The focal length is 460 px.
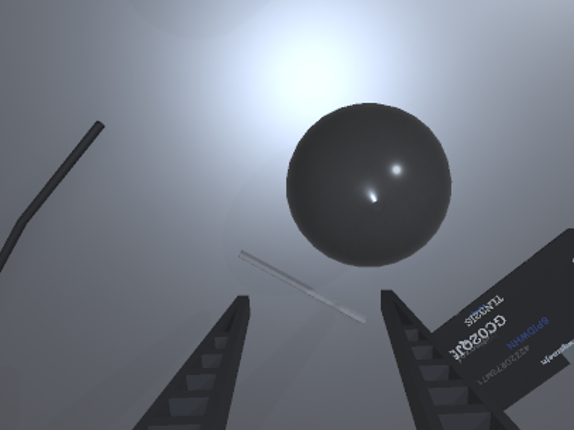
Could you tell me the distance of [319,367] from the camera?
0.212 meters

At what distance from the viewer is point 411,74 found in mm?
175

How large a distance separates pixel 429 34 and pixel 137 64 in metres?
0.113

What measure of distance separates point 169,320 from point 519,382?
0.533ft

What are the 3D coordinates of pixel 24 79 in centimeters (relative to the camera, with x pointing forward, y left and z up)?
(18.6, 10.2, 5.3)

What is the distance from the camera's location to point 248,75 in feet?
0.589

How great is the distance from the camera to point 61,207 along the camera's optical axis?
0.199m

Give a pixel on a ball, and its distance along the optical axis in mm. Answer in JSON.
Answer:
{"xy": [368, 185], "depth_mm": 131}

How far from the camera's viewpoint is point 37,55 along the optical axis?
7.21 inches

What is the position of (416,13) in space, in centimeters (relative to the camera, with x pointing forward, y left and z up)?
(16.9, -4.9, 7.6)

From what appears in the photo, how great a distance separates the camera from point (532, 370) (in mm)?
205

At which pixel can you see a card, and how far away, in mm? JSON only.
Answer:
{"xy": [538, 319], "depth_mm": 198}

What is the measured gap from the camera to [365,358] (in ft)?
0.688

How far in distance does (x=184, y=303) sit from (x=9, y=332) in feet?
0.267

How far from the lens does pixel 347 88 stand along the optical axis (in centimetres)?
17.8
